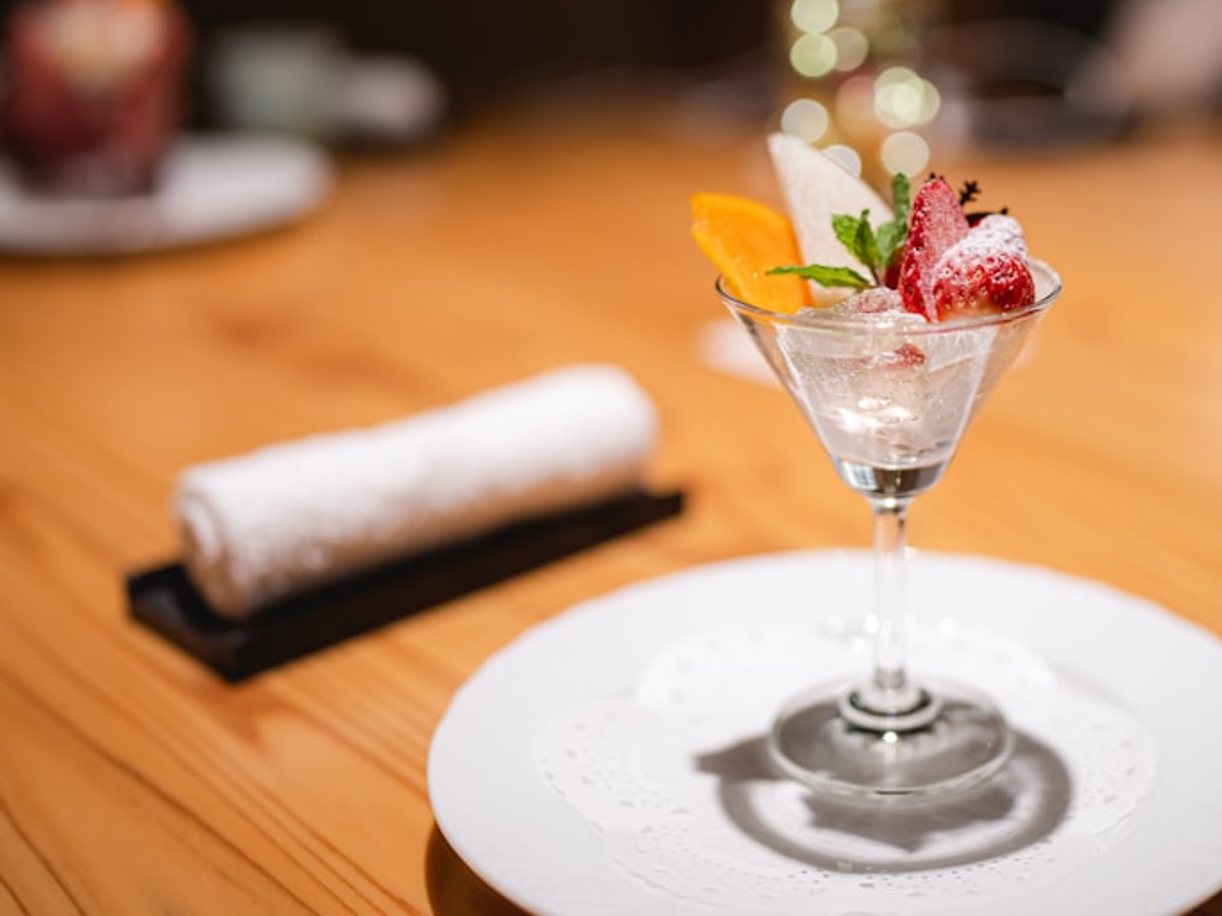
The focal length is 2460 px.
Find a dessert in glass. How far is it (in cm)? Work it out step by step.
Location: (882, 426)
Opposite edges: (850, 174), (904, 791)
Apparent size = sqrt((904 - 850)^2 + (791 - 174)^2) = 619 px
Physical size ≈ 14.4 cm
Distance = focal length * physical size / apparent size = 2460 * 14.4 / 619 = 57.2 cm
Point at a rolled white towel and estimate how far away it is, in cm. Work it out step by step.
Location: (407, 483)
Opposite edges: (185, 551), (657, 412)
Apparent size = sqrt((657 - 185)^2 + (551 - 412)^2) = 492 px
Physical size ≈ 13.5 cm
Distance = focal length * physical size / apparent size = 2460 * 13.5 / 492 = 67.5 cm
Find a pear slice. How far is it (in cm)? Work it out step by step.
Location: (820, 204)
Opposite edges: (786, 133), (850, 292)
Apparent size = sqrt((850 - 786)^2 + (292 - 133)^2) = 171 px
Physical size ≈ 4.1 cm
Distance = focal length * physical size / apparent size = 2460 * 4.1 / 171 = 59.0 cm
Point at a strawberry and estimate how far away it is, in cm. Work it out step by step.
Location: (929, 242)
Opposite edges: (913, 312), (943, 179)
Apparent size = sqrt((943 - 913)^2 + (312 - 179)^2) = 136 px
Physical size ≈ 3.1 cm
Distance = focal length * physical size / apparent size = 2460 * 3.1 / 136 = 56.1 cm
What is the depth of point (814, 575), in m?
0.675
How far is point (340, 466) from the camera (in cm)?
66.3
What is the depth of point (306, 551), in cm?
65.0
